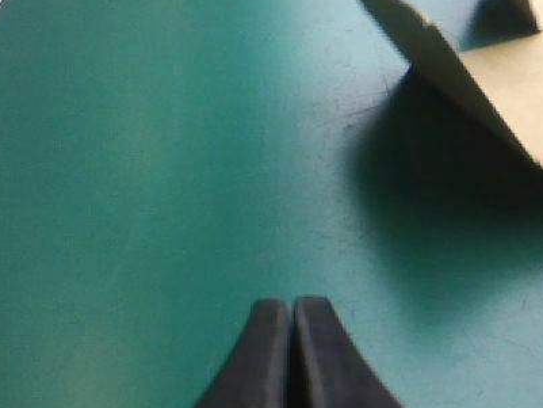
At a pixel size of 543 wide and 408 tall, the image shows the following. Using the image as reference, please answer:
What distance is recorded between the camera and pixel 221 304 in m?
0.321

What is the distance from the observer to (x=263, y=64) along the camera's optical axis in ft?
1.573

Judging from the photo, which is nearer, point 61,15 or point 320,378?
point 320,378

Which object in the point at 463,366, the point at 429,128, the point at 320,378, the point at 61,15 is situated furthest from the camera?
the point at 61,15

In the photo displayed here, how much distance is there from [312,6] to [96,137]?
21.5 centimetres

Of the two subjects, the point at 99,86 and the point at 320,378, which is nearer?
the point at 320,378

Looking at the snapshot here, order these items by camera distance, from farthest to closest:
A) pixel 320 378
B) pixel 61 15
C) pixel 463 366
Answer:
pixel 61 15 → pixel 463 366 → pixel 320 378

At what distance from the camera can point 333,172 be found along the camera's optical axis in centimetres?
38.3

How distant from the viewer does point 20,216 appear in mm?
383

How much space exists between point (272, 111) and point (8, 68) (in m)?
0.217

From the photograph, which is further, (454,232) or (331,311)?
(454,232)

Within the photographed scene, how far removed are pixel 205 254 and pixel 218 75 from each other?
0.570 feet

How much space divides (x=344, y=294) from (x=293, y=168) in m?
0.098

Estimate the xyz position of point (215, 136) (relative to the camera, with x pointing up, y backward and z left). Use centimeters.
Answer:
(4.3, -42.0, 3.5)

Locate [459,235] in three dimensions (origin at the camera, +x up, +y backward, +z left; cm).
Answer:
(-1.6, -33.8, -9.5)

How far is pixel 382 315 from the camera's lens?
307 mm

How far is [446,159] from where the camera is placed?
0.382 meters

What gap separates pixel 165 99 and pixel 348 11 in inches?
6.74

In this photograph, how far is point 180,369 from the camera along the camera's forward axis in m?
0.298

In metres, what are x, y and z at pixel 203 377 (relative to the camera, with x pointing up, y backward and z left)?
(-0.074, -0.294, 0.029)

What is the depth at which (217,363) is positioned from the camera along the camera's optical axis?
297 millimetres

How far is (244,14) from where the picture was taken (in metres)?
0.539

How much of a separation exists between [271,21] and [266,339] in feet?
1.503
